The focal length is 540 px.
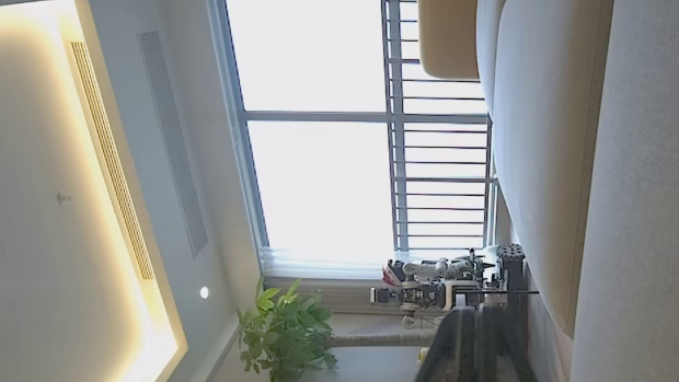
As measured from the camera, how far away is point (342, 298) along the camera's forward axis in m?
4.123

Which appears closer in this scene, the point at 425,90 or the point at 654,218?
the point at 654,218

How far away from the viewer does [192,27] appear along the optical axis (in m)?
3.631

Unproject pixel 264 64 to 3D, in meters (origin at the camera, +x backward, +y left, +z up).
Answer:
(-3.756, 0.454, 0.809)

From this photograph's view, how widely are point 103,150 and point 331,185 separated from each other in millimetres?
1393

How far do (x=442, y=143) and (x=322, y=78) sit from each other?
88.4 cm

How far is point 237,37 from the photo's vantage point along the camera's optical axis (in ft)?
12.224

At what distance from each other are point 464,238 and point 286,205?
4.331ft

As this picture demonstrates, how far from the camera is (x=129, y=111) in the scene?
134.40 inches

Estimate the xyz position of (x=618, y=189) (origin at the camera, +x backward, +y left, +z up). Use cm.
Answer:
(-31.2, -17.2, 0.2)

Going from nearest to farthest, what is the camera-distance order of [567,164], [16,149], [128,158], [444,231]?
[567,164], [16,149], [128,158], [444,231]

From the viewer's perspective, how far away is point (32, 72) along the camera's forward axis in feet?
9.659

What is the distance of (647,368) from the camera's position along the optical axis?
25.1 centimetres

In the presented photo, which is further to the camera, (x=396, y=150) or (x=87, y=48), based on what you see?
(x=396, y=150)

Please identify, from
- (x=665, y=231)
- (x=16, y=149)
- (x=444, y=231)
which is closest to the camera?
(x=665, y=231)

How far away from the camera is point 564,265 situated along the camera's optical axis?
0.696 metres

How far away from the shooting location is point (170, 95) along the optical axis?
373.7 cm

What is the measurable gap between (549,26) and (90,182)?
302.1 centimetres

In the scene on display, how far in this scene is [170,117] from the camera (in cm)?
372.8

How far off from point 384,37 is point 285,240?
1.694 m

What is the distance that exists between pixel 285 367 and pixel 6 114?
199.6 cm

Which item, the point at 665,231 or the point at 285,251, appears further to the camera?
the point at 285,251

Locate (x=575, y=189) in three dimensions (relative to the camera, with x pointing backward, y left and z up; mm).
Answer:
(-652, -299, 3)
